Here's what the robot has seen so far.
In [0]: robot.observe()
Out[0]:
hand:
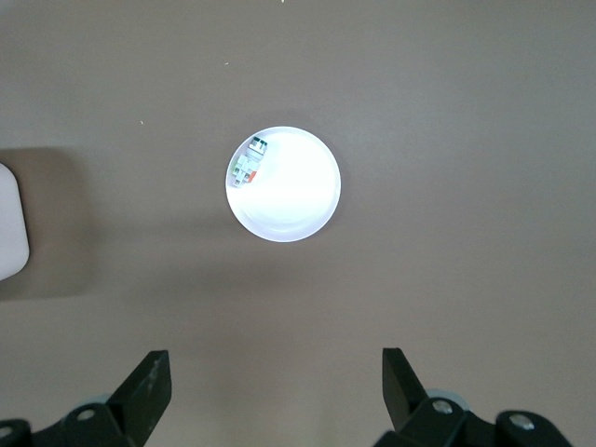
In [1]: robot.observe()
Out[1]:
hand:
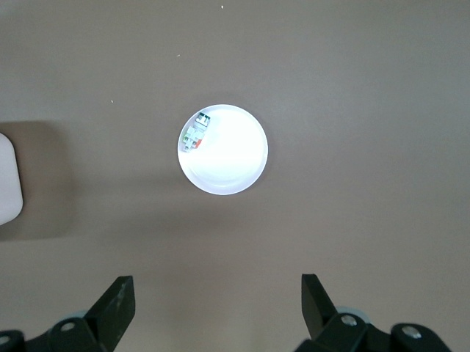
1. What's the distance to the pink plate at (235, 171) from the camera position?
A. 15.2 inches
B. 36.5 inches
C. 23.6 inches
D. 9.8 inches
C
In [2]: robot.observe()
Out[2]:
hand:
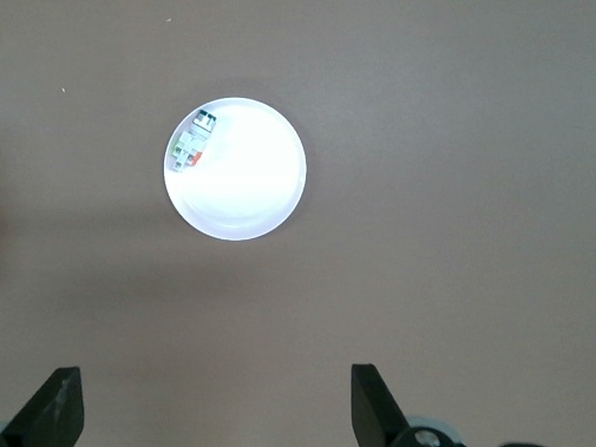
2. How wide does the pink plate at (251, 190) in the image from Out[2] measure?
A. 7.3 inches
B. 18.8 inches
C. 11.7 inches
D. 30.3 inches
A
